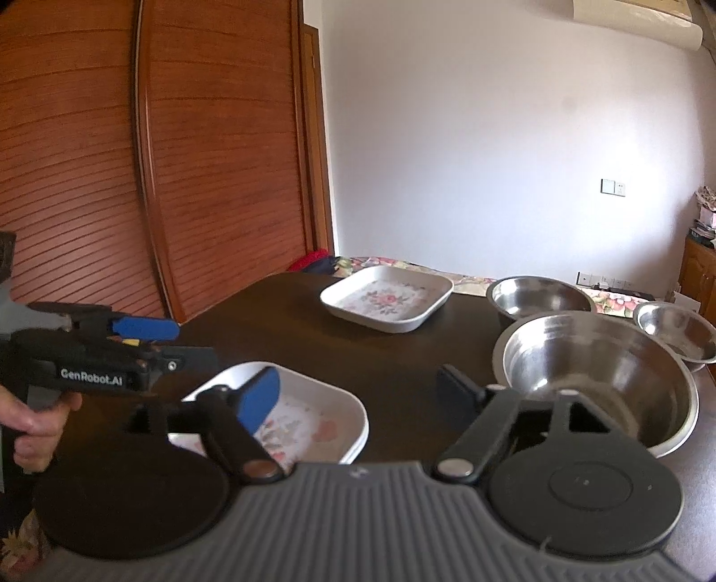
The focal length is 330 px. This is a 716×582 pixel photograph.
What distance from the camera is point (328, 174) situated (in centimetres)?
226.4

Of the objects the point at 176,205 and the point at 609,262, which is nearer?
the point at 176,205

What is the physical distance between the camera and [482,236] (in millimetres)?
1961

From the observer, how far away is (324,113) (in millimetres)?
2106

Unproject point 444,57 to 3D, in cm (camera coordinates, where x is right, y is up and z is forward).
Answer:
(48.4, 145.6, 160.6)

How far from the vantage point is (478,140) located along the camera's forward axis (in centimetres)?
174.1

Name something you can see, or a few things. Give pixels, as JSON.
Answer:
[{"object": "large steel bowl", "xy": [600, 381]}]

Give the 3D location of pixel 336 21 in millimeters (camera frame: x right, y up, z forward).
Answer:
(-207, 1958, 1757)

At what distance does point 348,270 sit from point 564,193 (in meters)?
1.351

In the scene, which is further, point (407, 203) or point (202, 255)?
point (407, 203)

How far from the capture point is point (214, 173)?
2.930ft

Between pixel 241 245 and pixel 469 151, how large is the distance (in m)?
1.458

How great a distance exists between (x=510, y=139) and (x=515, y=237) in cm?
60.5

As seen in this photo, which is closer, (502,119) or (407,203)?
(502,119)

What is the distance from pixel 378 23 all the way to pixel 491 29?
2.487 feet

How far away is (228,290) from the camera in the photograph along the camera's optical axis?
1031 mm

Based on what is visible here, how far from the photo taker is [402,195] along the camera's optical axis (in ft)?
6.890

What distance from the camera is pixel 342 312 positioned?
1.250 feet
